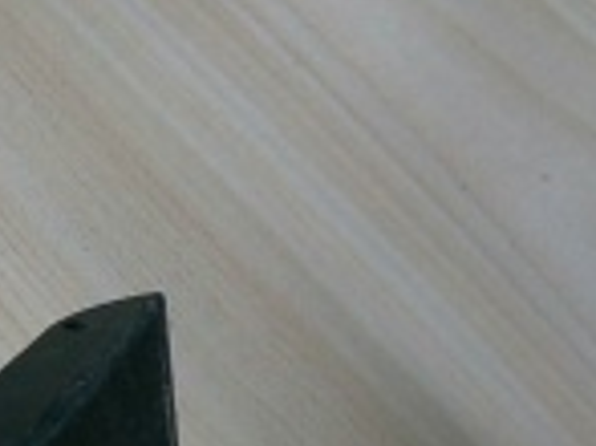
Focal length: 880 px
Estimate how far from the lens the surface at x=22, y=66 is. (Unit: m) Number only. 0.187
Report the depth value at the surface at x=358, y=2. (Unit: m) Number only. 0.185
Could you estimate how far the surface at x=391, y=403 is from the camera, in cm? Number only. 15.7
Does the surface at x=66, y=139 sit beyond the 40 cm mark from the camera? nope
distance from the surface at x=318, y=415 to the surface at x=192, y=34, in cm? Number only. 8.1
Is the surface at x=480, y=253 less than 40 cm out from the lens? yep
